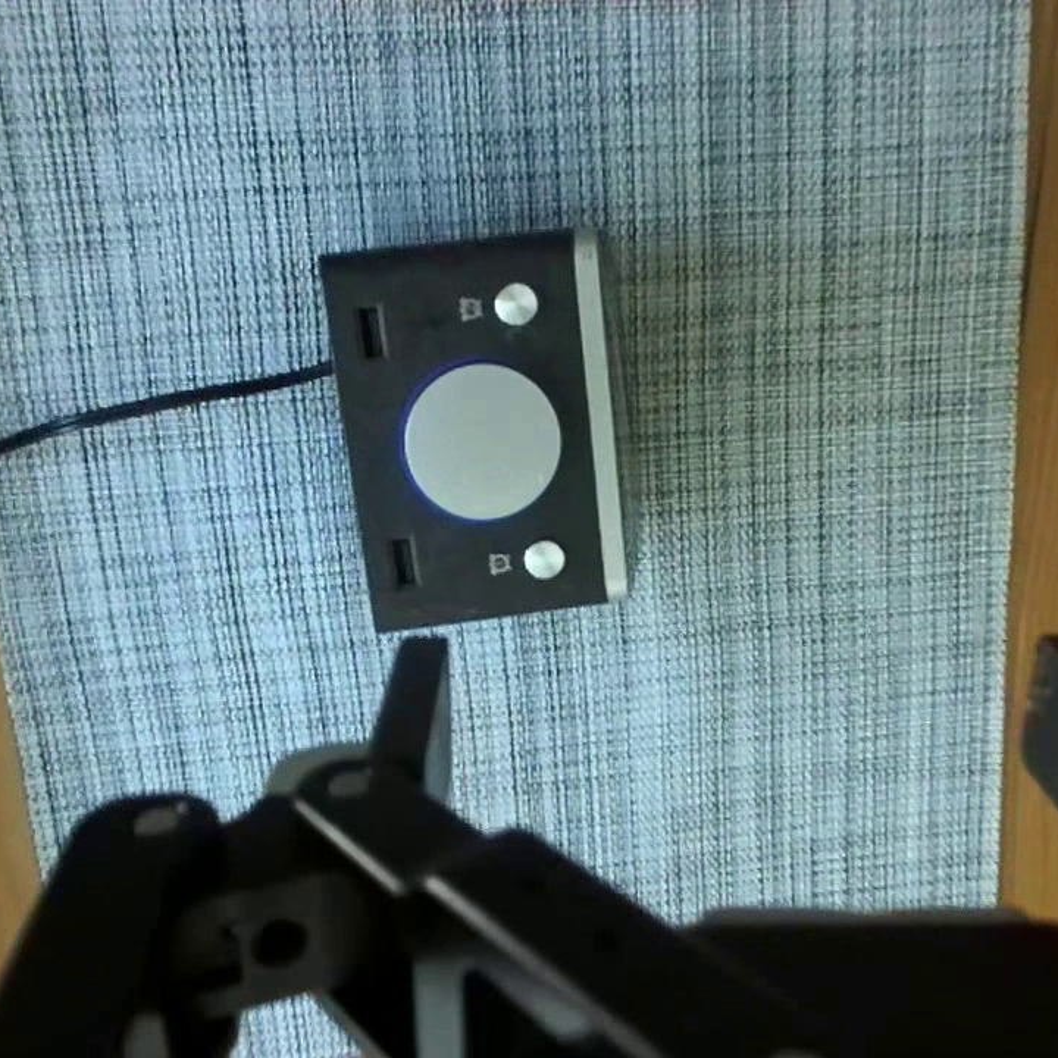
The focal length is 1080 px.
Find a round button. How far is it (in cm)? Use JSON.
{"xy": [478, 420], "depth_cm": 26.2}
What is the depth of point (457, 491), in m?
0.264
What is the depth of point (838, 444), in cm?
34.4
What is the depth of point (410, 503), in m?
0.266
